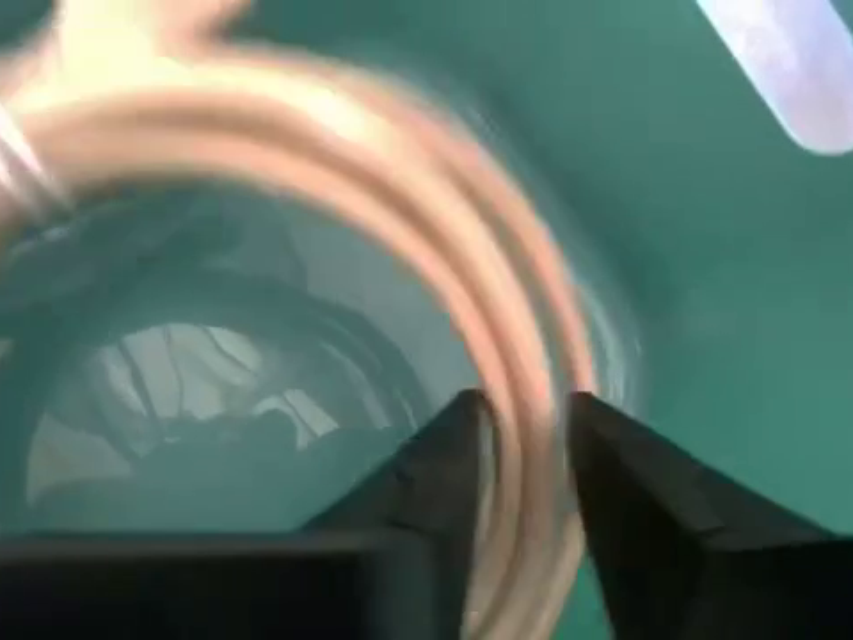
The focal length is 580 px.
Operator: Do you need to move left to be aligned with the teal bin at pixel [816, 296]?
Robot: nope
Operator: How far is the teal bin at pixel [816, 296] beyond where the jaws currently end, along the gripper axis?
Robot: That'd be 4.1 centimeters.
